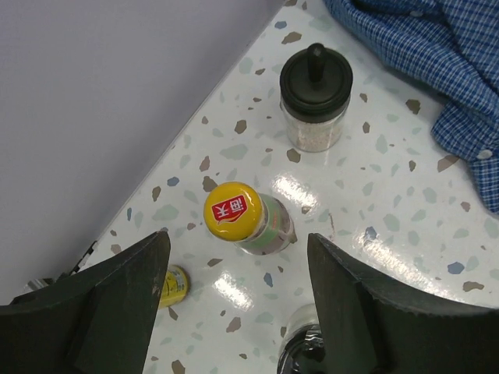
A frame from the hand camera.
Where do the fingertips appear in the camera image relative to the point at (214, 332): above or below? above
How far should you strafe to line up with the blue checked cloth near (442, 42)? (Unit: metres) right by 0.207
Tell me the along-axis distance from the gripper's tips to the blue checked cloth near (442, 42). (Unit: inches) 9.6
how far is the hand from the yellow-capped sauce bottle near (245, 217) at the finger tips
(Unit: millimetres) 17
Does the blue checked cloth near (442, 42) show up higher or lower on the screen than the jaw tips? higher
